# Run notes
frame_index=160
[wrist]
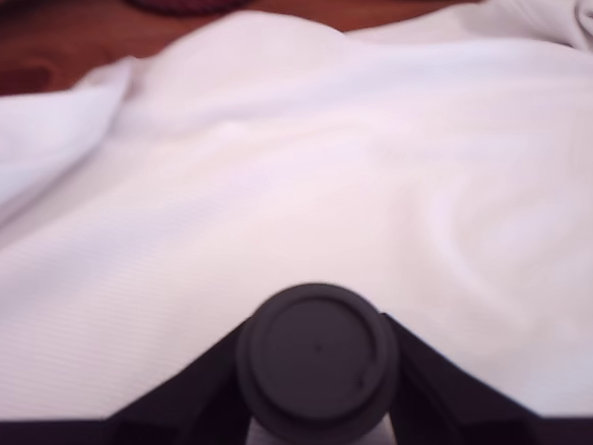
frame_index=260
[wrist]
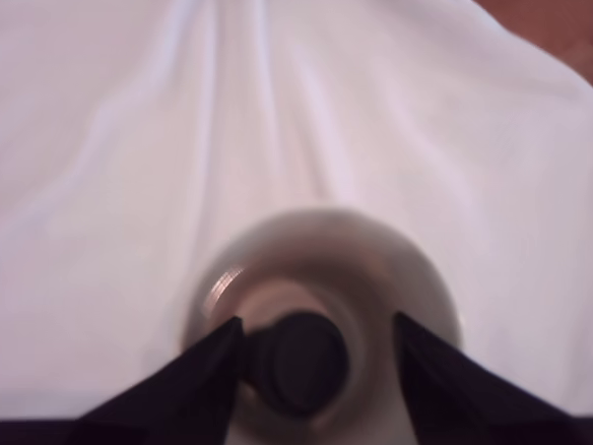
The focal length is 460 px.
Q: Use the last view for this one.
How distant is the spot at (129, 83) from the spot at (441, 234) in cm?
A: 17.4
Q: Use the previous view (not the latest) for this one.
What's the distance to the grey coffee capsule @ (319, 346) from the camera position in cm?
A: 8.8
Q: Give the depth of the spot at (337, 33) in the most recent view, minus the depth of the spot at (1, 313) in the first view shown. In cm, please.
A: 13.9
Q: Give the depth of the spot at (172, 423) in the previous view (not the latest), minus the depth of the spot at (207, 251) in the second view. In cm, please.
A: -13.5
